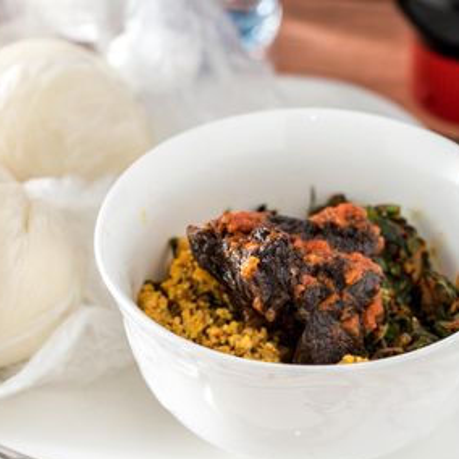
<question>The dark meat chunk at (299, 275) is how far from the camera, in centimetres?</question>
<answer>61.5 centimetres.</answer>
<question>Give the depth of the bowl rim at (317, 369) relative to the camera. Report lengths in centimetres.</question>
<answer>Roughly 57.9 centimetres.</answer>
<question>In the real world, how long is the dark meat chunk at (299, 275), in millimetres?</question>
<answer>Around 68 millimetres long.</answer>
